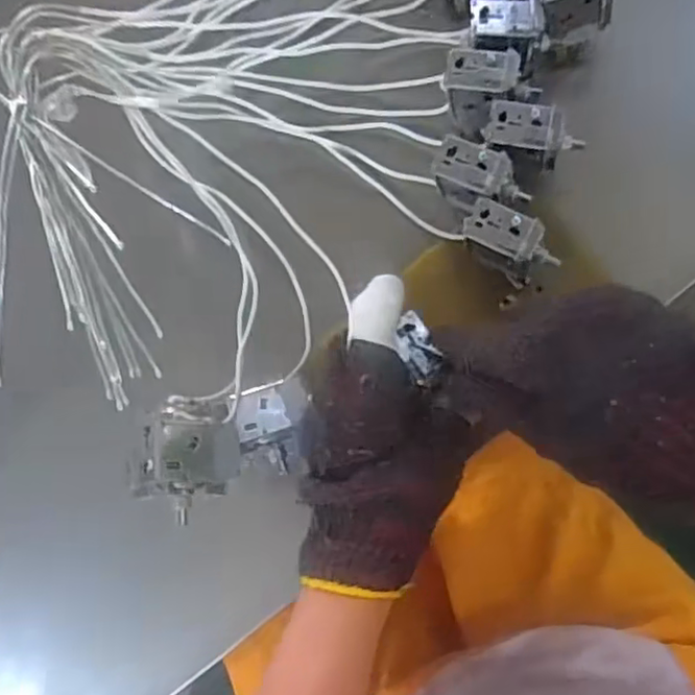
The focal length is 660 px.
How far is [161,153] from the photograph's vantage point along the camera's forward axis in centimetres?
43.2

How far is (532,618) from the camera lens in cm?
44.8

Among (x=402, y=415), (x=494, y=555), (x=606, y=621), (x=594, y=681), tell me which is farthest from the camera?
(x=494, y=555)

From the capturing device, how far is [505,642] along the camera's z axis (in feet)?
1.37

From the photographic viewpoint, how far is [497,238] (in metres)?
0.34

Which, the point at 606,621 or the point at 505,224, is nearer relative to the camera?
the point at 505,224

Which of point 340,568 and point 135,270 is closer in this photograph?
point 340,568

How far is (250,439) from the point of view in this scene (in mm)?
376

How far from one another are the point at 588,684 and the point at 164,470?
0.27 m

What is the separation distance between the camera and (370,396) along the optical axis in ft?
1.01

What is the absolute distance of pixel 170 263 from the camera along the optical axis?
45.0cm

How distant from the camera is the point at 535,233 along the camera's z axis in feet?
1.10

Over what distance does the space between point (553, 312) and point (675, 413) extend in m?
0.06

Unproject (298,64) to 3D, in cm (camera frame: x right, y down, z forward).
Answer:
(-2.8, -17.8, 44.2)

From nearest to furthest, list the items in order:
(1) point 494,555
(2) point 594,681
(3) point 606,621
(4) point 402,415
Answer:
1. (4) point 402,415
2. (2) point 594,681
3. (3) point 606,621
4. (1) point 494,555

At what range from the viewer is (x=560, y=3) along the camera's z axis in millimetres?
365

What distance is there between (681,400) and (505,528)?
0.27m

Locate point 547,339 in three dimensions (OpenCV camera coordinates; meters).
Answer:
(0.079, -0.003, 0.253)

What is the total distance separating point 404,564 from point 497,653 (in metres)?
0.15

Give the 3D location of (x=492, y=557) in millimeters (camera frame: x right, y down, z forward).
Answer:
(109, 159, 479)

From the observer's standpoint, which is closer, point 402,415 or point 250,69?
point 402,415

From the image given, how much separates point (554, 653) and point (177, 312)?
1.086ft
